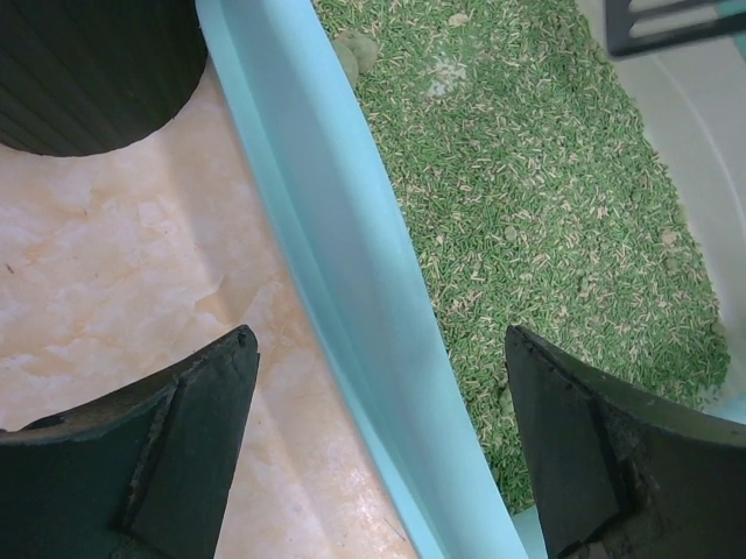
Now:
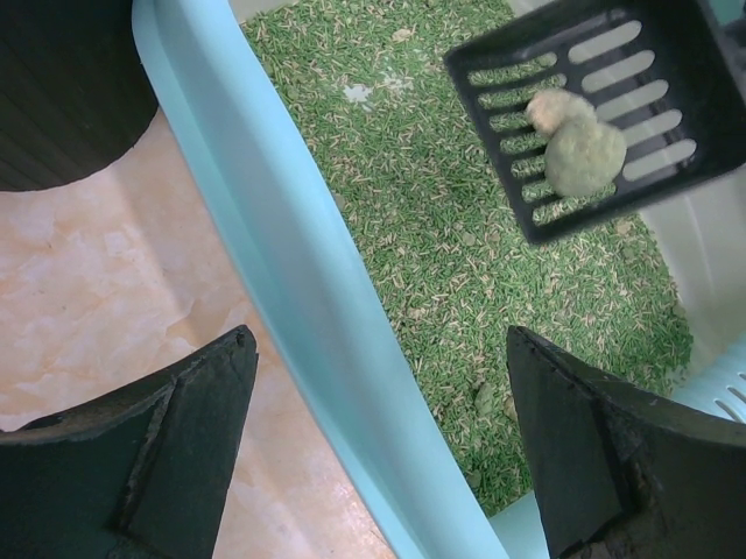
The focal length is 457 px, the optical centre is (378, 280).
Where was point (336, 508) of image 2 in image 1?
[351, 494]
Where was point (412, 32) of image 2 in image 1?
[469, 17]
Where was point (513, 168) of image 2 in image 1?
moved
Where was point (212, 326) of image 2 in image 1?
[241, 305]
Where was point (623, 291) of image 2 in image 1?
[661, 303]
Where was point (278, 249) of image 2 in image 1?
[321, 236]
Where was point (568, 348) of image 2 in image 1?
[598, 355]
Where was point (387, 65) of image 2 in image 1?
[441, 50]
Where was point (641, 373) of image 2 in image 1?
[672, 388]
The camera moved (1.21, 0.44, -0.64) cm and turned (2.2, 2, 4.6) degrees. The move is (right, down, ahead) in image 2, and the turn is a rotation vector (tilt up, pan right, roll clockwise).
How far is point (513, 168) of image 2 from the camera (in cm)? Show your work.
Match in image 1: it moved, so can't triangulate
Depth by eye: about 19.1 cm
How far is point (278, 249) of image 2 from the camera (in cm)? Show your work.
Match in image 1: (321, 236)
Lens distortion: small
Corrected for the turn = (321, 236) rotated by (-2.2, -2, -4.6) degrees = (302, 259)
Parallax in x = 302 - 278 = 24 px
Pixels from centre = 302 - 378 = -76 px
Depth = (focal length * move right - pixels from centre * move ahead) / parallax = (457 * 1.21 - (-76) * (-0.64)) / 24 = (552.97 - 48.64) / 24 = 504.33 / 24 = 21.0 cm
